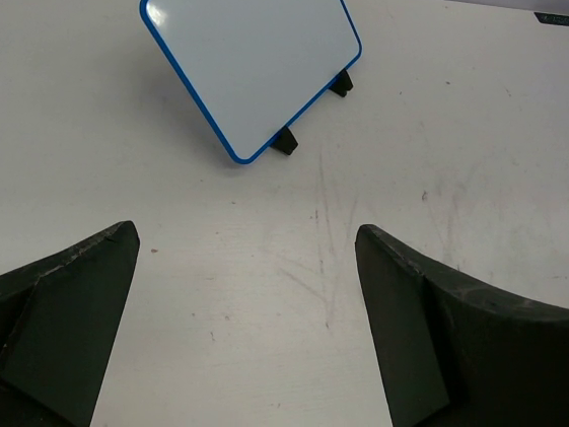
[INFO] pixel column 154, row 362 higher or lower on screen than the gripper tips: lower
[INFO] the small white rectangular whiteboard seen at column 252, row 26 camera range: 480 millimetres
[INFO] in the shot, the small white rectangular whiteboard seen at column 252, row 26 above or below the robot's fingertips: above
